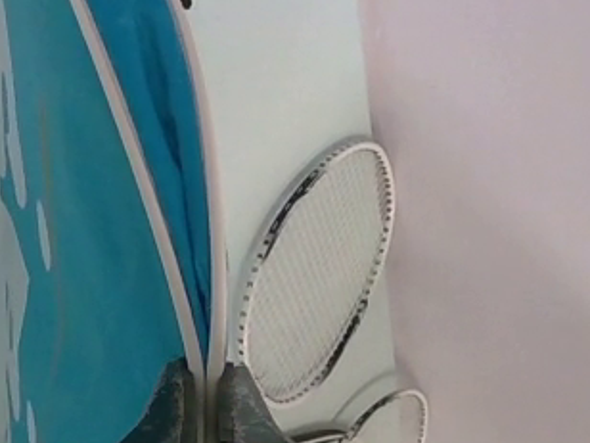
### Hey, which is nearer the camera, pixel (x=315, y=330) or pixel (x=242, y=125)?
Pixel (x=242, y=125).

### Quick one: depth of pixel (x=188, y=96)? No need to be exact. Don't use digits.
Sixteen centimetres.

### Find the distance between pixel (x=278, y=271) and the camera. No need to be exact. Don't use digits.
Fifty-eight centimetres.

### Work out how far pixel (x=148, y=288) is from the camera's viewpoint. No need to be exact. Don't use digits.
Fifteen centimetres.

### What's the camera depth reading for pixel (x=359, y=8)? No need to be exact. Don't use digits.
Fifty-nine centimetres.

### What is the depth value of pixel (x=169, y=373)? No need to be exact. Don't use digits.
Fourteen centimetres.

